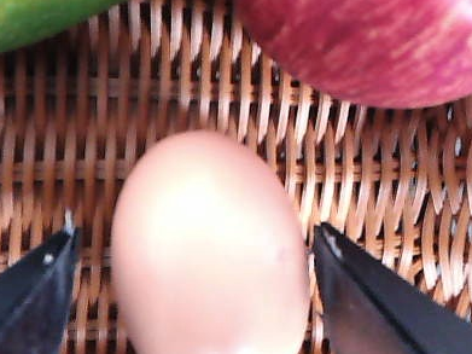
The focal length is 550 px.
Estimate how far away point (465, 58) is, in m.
0.08
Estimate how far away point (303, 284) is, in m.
0.12
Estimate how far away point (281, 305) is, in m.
0.11
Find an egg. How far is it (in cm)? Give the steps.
Position in the image: (211, 276)
Edge pixels: (111, 265), (307, 265)
Apparent size = 307 - 111 = 196 px
Real size: about 4.2 cm
Depth = focal length * real size / apparent size = 550 * 4.2 / 196 = 11.8 cm
